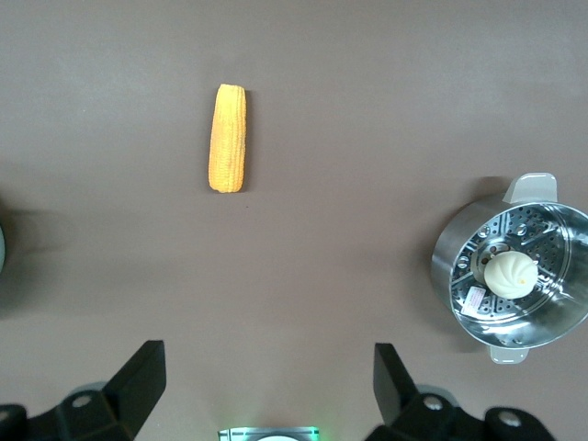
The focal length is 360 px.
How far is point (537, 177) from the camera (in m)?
0.493
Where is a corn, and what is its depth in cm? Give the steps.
Position in the image: (227, 137)
Edge pixels: (224, 192), (231, 86)
Apparent span = sqrt((231 - 224)^2 + (192 - 86)^2) = 106 px
Real span ≈ 15.3 cm
Distance = focal length * real span / apparent span = 360 * 15.3 / 106 = 52.0 cm
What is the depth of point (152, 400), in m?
0.137
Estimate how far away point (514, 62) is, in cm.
51.9
